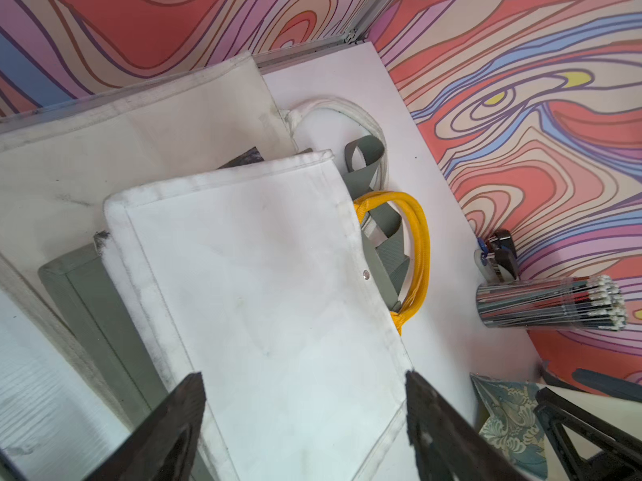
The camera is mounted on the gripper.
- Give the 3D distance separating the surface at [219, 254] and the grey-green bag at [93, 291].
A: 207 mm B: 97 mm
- B
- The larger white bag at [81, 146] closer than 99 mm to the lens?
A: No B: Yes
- A
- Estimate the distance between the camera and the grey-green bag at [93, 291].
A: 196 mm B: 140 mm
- A
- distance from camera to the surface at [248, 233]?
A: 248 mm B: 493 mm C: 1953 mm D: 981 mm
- A
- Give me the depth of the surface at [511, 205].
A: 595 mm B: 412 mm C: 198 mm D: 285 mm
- A
